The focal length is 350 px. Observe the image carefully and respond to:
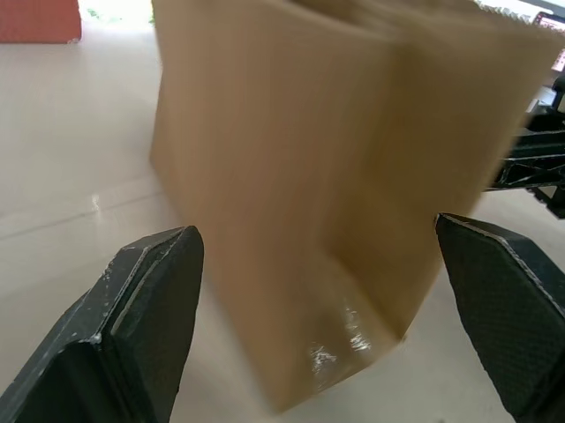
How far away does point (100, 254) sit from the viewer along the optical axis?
18.5 cm

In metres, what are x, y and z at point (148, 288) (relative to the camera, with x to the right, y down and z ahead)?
(-0.024, 0.014, 0.063)

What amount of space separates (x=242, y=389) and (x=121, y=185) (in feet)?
0.516

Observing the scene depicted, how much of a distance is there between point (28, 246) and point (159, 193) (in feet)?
0.264

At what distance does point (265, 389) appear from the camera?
14.4 cm

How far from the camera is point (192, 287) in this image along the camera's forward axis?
0.289 ft

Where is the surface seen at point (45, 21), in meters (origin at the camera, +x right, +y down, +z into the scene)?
(-0.255, -0.204, 0.374)

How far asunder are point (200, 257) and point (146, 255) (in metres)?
0.028

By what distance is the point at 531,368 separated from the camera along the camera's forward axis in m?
0.062

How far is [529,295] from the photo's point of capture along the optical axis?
6.2 cm

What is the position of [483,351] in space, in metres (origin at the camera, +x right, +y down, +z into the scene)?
(0.045, 0.032, 0.078)

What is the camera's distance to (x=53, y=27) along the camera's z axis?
383 millimetres

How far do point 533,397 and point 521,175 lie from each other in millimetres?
80

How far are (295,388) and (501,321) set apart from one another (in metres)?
0.098

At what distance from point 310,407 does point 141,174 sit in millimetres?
187

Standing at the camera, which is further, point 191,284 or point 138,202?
point 138,202

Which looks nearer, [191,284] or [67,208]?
[191,284]

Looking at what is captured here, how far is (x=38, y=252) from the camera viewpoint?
177mm

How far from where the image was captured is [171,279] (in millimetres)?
72

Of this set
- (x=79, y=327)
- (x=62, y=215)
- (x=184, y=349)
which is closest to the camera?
(x=79, y=327)

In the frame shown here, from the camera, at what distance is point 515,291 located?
0.215 ft

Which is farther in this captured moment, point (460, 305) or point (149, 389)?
point (460, 305)

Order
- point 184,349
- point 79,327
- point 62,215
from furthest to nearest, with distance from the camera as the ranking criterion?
1. point 62,215
2. point 184,349
3. point 79,327
